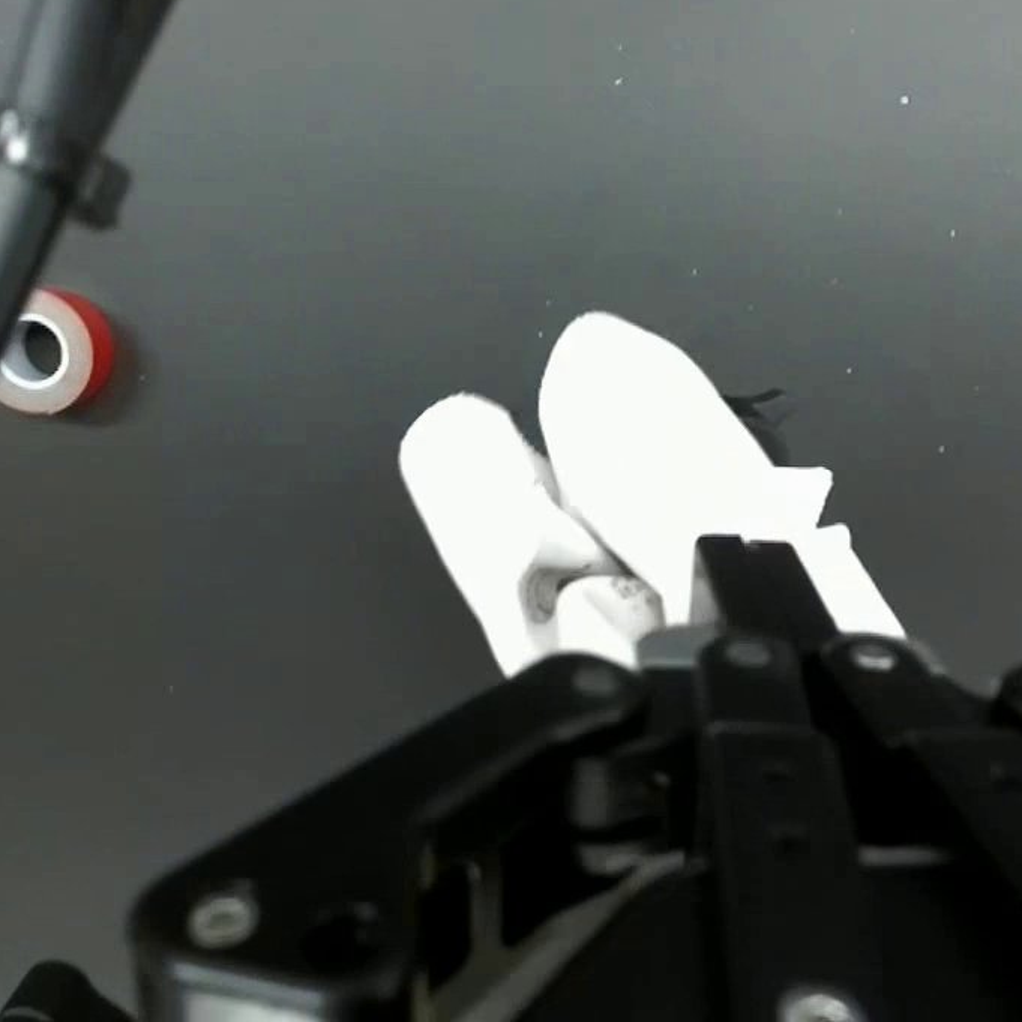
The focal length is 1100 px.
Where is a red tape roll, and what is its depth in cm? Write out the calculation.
Location: (42, 389)
Opposite edges: (33, 413), (85, 299)
Size in the image = sqrt((85 - 33)^2 + (413 - 299)^2) = 125 px
Actual size ≈ 5.3 cm
Distance = focal length * actual size / size in the image = 1100 * 5.3 / 125 = 46.6 cm
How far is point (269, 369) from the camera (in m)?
0.493
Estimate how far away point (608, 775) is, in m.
0.120
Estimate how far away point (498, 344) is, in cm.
49.1
